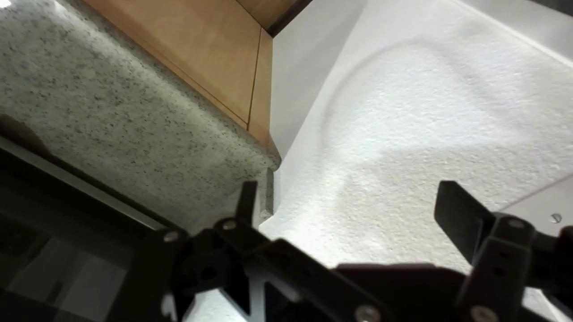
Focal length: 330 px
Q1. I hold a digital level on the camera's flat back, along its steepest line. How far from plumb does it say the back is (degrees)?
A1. 51

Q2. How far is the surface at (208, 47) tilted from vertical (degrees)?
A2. 1

